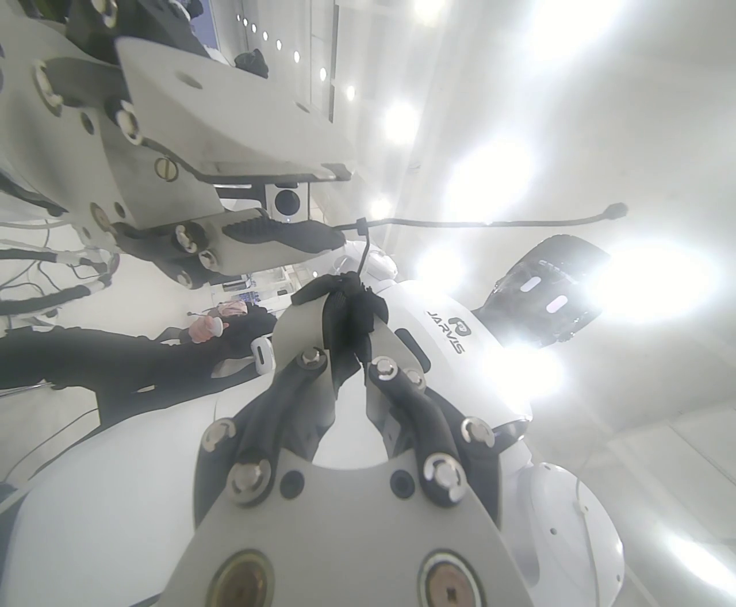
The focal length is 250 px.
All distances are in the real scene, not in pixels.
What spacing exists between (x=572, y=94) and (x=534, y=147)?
54.1 cm

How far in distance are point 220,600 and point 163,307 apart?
361.2 cm

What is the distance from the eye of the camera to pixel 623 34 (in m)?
2.47

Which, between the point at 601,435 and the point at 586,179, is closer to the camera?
the point at 586,179

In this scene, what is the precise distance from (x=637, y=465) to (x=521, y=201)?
3622 mm

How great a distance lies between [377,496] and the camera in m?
0.06

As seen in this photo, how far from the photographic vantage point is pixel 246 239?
9.4cm

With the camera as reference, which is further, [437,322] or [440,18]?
[440,18]

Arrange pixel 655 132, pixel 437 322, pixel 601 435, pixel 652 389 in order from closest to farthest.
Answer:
pixel 437 322 < pixel 655 132 < pixel 652 389 < pixel 601 435

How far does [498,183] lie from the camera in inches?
140.34

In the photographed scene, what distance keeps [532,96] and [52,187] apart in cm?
442.3

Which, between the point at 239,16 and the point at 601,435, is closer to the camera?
the point at 601,435

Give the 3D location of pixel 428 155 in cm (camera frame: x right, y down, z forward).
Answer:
(120.5, -237.3, 416.6)

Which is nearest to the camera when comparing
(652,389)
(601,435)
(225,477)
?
(225,477)

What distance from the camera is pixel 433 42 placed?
3604 millimetres

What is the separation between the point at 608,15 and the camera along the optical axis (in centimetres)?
250.6

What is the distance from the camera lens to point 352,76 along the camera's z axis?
15.507ft

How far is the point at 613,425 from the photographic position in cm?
328.1

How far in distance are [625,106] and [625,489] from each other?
4.54 meters

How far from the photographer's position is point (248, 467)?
0.199 ft

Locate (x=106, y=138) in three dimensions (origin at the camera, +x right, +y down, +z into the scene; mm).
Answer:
(-76, -50, 79)

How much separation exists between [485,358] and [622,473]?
16.203 feet

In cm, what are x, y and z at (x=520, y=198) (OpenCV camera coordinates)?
(222.1, -138.2, 342.6)
